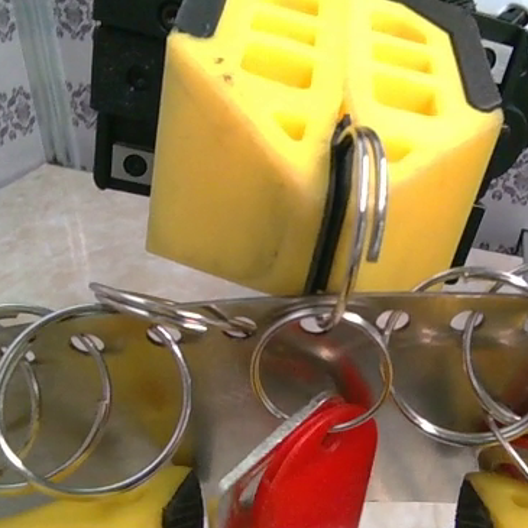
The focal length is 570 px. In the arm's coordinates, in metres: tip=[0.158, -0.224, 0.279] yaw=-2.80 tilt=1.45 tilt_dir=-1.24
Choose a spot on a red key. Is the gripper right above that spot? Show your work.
Red key: at (305, 520)
Going straight down, the gripper lands at: (329, 498)
Gap right in the picture: about -0.004 m
Gap up in the picture: about -0.010 m
Picture right, in the arm's axes = (cos(yaw), sin(yaw)) = (cos(-2.80), sin(-2.80)) = (-0.942, -0.335)
Picture up, in the arm's axes = (-sin(yaw), cos(yaw)) = (0.335, -0.942)
Move = gap right * picture right + gap up * picture up = -0.004 * (-0.942, -0.335) + (-0.010) * (0.335, -0.942) = (0.000, 0.011) m
Target = tip + move = (0.158, -0.224) + (0.000, 0.011) = (0.158, -0.213) m
Distance to move = sqrt(0.000^2 + 0.011^2) = 0.011 m
Lined up (within 0.02 m)? 0.011 < 0.02, so yes
